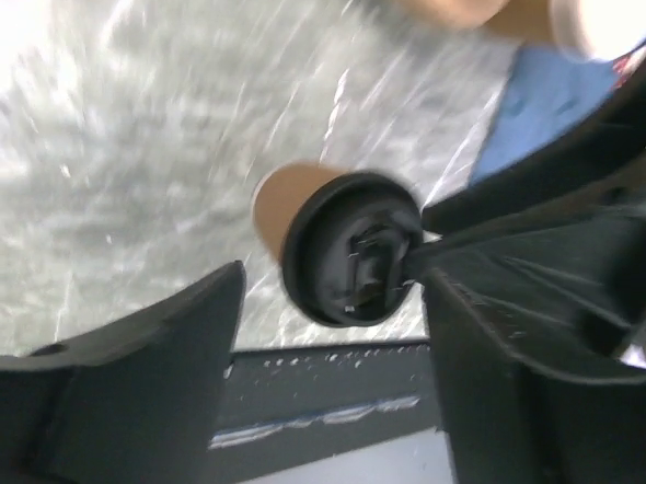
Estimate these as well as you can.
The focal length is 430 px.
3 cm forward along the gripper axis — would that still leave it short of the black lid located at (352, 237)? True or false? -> True.
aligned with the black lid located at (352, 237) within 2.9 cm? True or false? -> False.
